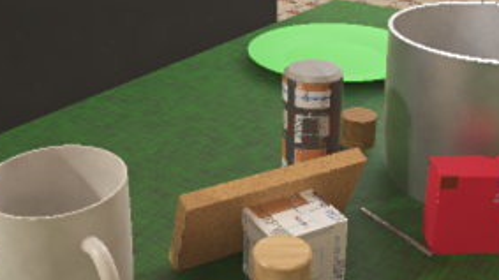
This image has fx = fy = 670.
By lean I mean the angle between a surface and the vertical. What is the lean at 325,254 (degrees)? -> 0
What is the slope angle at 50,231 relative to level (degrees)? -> 90
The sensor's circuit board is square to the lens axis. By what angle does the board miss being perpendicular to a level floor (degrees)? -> 27
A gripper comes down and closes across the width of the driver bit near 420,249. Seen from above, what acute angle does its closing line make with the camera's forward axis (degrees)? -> 55
